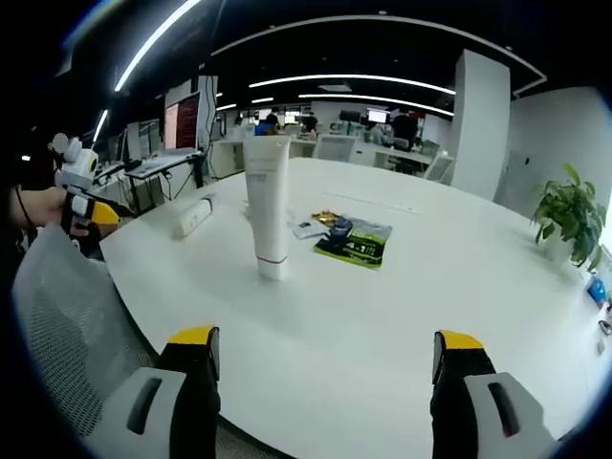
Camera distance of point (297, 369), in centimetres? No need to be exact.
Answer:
The estimated depth of point (297, 369) from the camera is 17 centimetres.
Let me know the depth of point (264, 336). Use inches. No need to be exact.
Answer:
The estimated depth of point (264, 336) from the camera is 8 inches.
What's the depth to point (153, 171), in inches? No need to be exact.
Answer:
In this image, the depth of point (153, 171) is roughly 18 inches.
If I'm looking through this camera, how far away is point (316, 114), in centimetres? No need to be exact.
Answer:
Measured from the camera, point (316, 114) is 539 centimetres away.
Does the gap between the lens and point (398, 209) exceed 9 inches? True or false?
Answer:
True
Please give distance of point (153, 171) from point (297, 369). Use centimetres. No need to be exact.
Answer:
The distance of point (153, 171) from point (297, 369) is about 69 centimetres.
